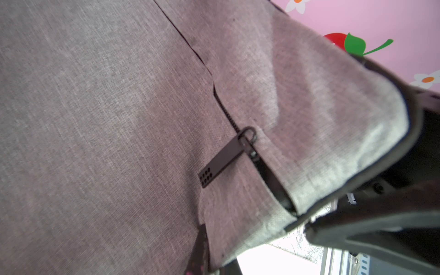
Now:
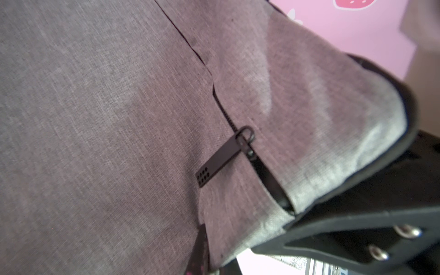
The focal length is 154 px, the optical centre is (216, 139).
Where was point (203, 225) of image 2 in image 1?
on the gripper
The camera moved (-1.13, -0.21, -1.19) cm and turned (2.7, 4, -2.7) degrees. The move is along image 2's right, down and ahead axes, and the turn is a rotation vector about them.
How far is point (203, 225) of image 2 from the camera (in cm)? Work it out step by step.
Match in image 1: it moves with the camera, so can't triangulate
Depth by eye ≈ 9.0 cm
